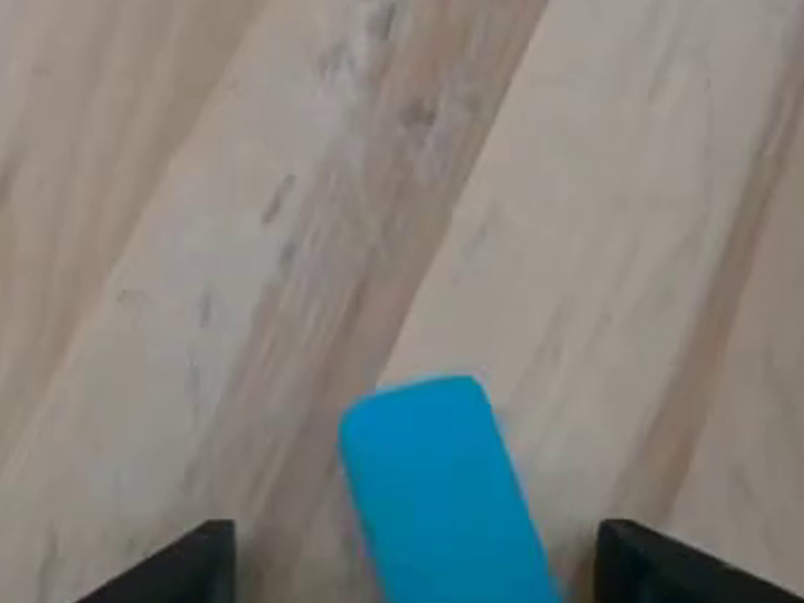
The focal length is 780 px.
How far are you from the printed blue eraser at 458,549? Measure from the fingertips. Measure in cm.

The fingertips are 1.2 centimeters from the printed blue eraser at 458,549.

